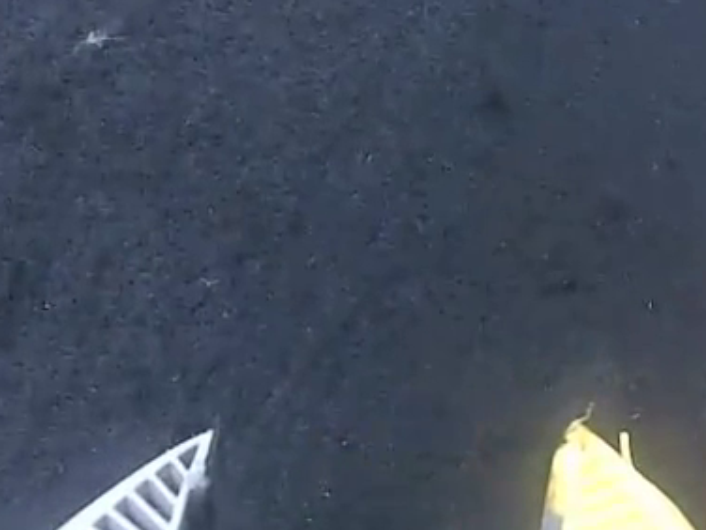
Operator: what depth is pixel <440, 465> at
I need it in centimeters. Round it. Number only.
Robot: 20
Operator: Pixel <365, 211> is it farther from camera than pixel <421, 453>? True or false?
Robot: true
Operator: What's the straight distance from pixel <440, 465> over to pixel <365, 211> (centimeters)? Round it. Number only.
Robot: 7
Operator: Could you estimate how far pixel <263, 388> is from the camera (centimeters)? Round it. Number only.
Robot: 20
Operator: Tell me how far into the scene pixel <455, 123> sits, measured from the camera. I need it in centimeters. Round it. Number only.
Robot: 26
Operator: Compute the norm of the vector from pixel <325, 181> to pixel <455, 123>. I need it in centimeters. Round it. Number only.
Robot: 5
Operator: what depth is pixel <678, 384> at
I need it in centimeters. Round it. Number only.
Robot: 22
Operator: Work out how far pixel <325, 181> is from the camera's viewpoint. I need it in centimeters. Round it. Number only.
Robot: 24
